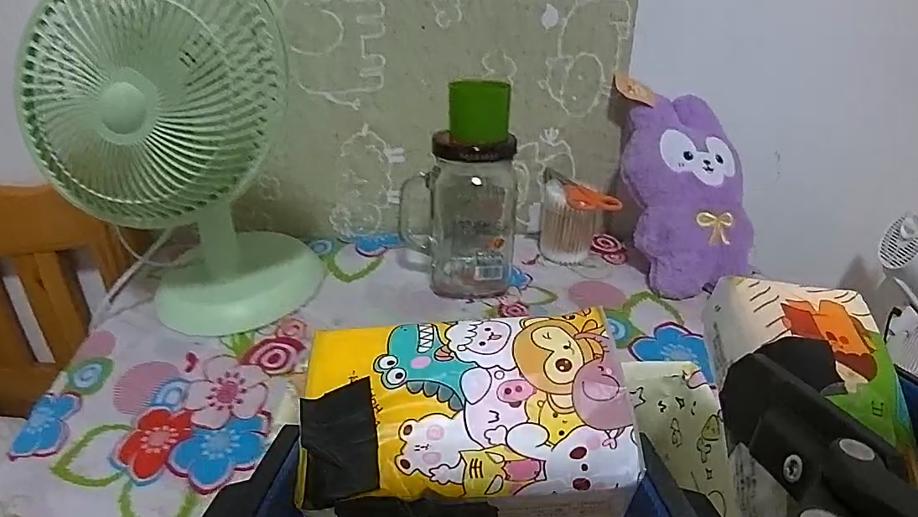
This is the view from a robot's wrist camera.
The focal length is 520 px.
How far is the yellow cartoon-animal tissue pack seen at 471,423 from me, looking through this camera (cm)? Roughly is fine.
11 centimeters
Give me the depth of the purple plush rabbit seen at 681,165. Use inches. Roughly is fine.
18 inches
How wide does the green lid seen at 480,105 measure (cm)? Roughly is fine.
5 centimeters
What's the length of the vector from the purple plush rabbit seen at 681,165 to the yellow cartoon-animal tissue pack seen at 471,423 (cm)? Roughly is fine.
45 centimeters
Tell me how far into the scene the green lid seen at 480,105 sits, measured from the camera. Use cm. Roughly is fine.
39 centimeters
